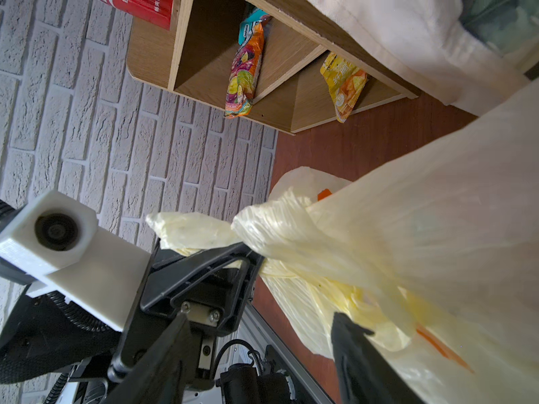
**Question:** What's the tool-frame vertical offset between the gripper's line and the twisted handle at column 195, row 229?
A) 1.0 inches down
B) 1.0 inches up
**Answer:** B

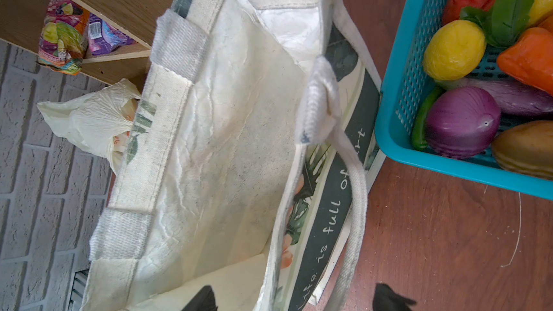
**Question:** What's the tool-frame vertical offset between the gripper's line and the purple snack packet at column 104, row 35?
A) 4.4 inches down
B) 4.4 inches up
**Answer:** B

